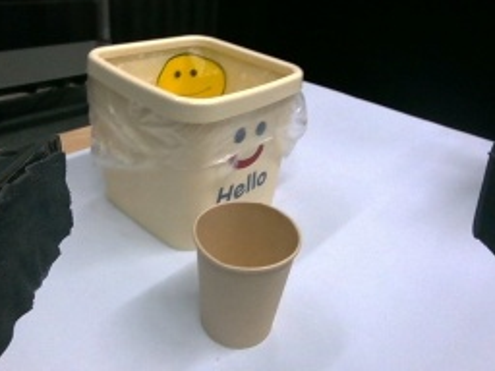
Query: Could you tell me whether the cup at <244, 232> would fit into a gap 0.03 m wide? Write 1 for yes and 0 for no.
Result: 0
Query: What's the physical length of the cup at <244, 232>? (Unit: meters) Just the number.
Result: 0.100
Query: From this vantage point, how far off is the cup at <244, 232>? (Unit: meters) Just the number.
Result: 0.319
